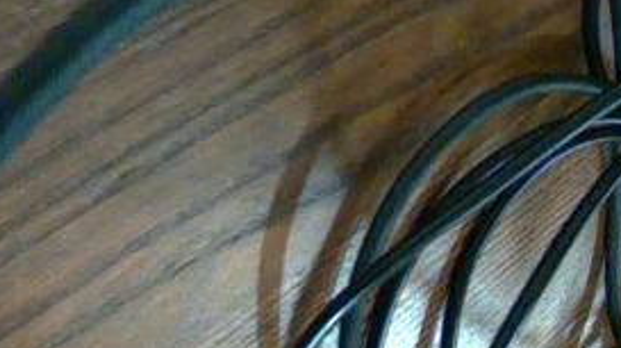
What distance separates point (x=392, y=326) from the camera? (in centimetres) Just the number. 14.2
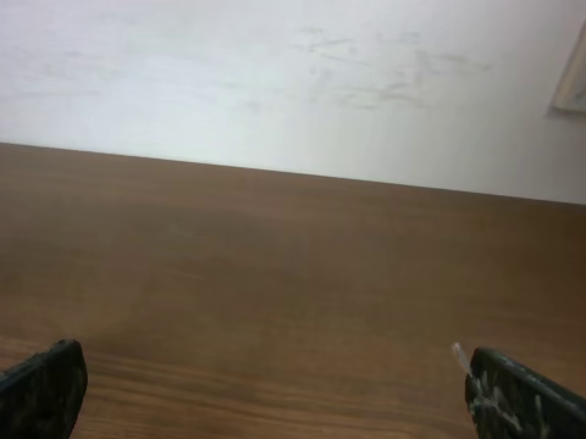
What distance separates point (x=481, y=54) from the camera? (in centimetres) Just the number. 54.2
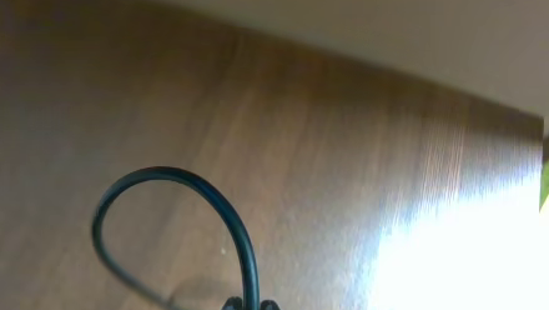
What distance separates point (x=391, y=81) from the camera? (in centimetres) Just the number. 51.3
